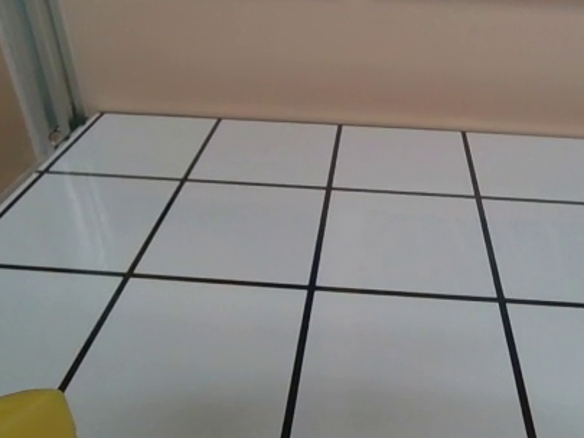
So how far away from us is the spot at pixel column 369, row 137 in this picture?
0.445 m

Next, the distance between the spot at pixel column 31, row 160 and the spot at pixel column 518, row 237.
0.402 m

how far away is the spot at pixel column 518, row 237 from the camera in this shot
0.334 m

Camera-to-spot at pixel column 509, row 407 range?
0.235 m

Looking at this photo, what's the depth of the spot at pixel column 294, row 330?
0.278 m

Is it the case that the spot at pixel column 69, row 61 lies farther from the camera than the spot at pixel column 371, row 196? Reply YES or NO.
YES

